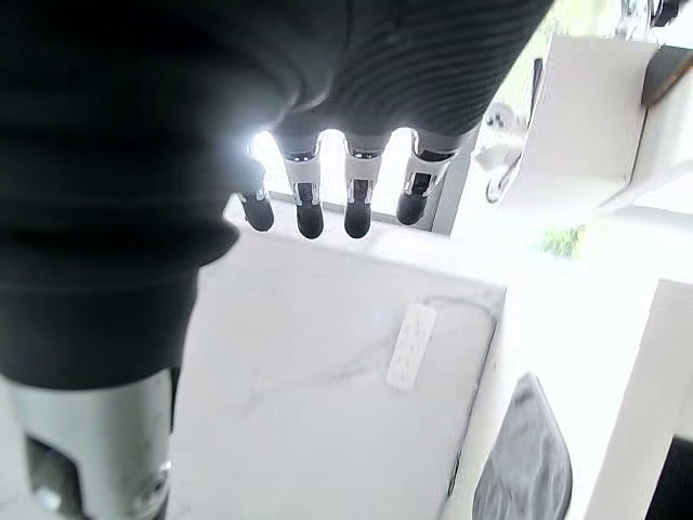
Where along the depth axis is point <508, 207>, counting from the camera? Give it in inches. 25.8 inches
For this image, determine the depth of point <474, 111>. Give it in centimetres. 9.5 centimetres
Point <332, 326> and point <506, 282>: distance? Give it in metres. 0.431 metres
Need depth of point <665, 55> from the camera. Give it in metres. 0.408 metres
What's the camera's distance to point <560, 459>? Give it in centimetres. 31.4 centimetres
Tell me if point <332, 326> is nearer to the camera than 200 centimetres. Yes
